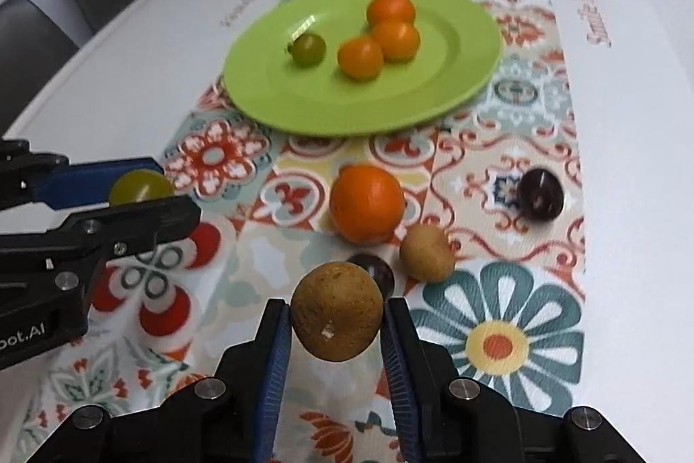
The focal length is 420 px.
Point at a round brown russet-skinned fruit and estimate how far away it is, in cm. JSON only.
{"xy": [335, 307], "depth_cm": 11.0}
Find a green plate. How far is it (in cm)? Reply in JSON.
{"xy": [316, 100], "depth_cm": 29.2}
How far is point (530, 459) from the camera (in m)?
0.061
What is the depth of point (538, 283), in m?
0.186
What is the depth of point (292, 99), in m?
0.289
